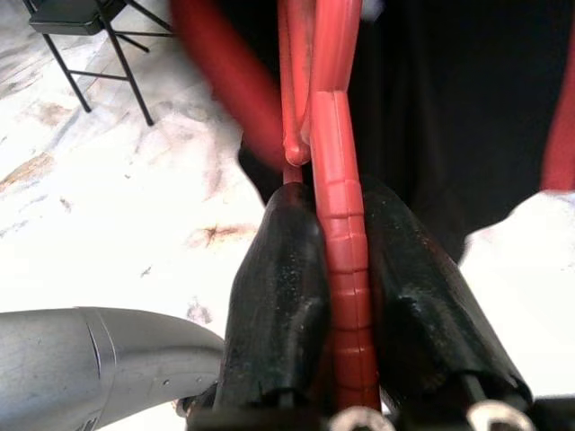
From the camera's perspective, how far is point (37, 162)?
128.3 centimetres

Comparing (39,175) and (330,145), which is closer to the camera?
(330,145)

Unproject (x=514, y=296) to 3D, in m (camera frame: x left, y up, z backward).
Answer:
(-0.467, -0.177, -0.743)

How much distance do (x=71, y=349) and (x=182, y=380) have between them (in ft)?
0.40

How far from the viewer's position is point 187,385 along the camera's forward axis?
1.157ft

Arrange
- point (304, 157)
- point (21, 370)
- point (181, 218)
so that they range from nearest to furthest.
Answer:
point (304, 157) → point (21, 370) → point (181, 218)

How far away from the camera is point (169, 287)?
2.937 ft

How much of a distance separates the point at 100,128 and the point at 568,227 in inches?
56.98

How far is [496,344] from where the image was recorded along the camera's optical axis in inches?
2.58

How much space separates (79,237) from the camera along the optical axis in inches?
40.65

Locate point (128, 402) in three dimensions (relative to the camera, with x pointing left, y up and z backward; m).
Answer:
(0.130, -0.155, -0.290)

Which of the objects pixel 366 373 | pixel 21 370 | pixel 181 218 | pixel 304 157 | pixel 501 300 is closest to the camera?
pixel 366 373

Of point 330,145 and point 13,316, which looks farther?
point 13,316

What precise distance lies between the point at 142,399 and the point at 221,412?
0.29 m

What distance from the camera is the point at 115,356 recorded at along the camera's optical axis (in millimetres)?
276

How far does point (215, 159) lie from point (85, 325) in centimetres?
85.6

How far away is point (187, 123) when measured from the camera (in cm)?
121.8

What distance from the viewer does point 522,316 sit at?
0.72 meters

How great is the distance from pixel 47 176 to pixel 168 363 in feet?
3.86

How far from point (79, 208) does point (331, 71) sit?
47.85 inches

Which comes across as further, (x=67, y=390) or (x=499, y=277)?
(x=499, y=277)

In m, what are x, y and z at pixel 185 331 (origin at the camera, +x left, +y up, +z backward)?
(0.105, -0.122, -0.366)

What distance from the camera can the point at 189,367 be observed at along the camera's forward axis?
0.35 m
